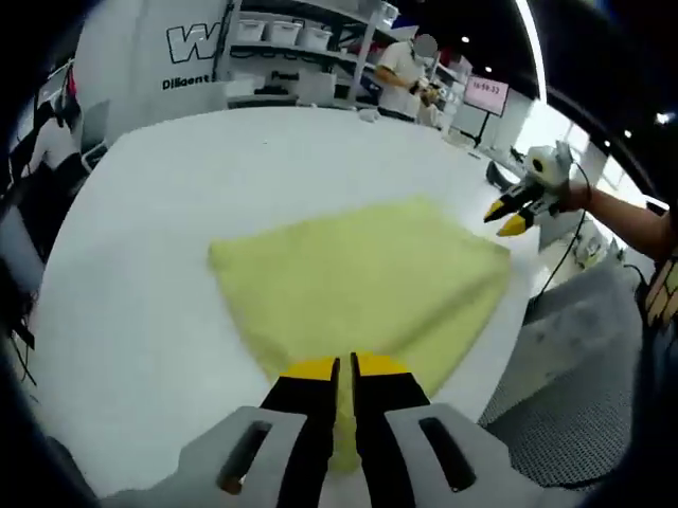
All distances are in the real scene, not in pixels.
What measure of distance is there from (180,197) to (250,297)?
0.210 m

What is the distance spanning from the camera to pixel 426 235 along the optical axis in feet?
1.007

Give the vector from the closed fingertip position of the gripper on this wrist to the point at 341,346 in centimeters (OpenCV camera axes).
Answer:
(0.1, 2.1, 3.8)

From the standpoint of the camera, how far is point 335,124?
29.07 inches

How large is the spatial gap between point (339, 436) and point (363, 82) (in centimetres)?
379.6

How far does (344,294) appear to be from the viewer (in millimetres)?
201

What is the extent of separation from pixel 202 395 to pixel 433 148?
1.053m

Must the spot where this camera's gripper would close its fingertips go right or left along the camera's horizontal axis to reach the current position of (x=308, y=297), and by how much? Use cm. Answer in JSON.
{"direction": "left", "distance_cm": 2.8}

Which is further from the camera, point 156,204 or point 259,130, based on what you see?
point 259,130

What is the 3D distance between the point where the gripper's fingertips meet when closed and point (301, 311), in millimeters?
63

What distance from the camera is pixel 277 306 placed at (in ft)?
0.576

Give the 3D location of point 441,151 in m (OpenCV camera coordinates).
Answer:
(0.428, -0.452, 0.855)

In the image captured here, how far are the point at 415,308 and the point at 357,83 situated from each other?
9.031 feet

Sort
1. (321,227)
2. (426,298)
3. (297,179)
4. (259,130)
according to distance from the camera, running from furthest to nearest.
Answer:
1. (259,130)
2. (297,179)
3. (321,227)
4. (426,298)

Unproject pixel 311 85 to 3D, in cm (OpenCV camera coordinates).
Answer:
(-32.2, -168.7, 176.6)

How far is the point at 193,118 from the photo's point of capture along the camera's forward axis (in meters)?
0.617

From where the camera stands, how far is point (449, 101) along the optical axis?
3418mm

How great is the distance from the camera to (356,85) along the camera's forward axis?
2.073 m

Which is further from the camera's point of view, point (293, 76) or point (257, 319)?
point (293, 76)

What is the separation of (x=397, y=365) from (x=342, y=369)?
69mm

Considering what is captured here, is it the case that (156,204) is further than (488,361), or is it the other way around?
(156,204)

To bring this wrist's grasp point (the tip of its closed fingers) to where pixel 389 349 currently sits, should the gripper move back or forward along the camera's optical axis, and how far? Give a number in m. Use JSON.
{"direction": "forward", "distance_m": 0.043}

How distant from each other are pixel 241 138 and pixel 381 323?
53.0 cm

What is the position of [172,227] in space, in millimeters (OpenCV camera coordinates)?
(-206, -32, 210)

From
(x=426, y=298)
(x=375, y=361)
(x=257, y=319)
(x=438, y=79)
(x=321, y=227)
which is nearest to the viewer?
(x=375, y=361)

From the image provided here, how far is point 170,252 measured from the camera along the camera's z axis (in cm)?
18.5

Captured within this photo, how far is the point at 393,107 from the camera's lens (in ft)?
4.601
